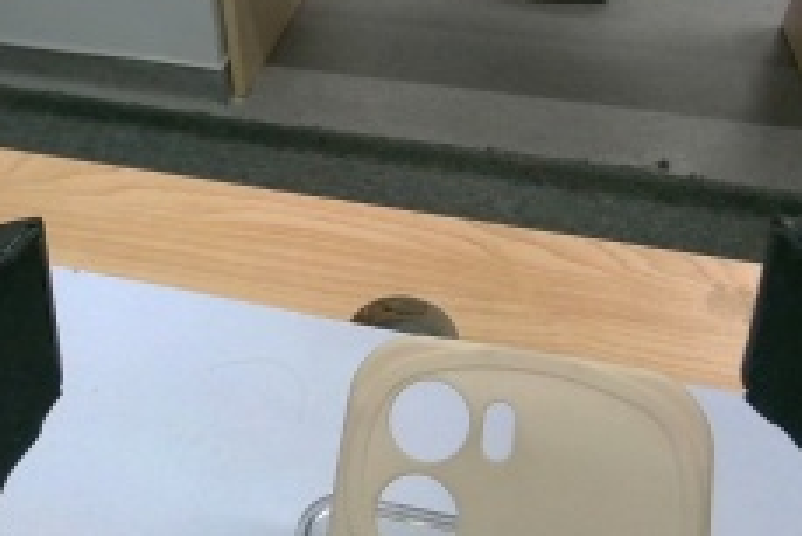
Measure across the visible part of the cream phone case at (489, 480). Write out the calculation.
True size ≈ 8.1 cm
Edges: (337, 476), (708, 487)
Size in the image = sqrt((708 - 337)^2 + (487 - 476)^2) = 371 px
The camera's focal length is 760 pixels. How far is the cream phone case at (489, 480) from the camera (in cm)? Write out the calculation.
Depth = focal length * true size / size in the image = 760 * 8.1 / 371 = 16.6 cm
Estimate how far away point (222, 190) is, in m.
0.416
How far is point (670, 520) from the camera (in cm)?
16.1
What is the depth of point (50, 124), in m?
1.544
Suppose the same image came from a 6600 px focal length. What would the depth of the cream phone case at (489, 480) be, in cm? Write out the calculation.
Depth = focal length * true size / size in the image = 6600 * 8.1 / 371 = 144.1 cm
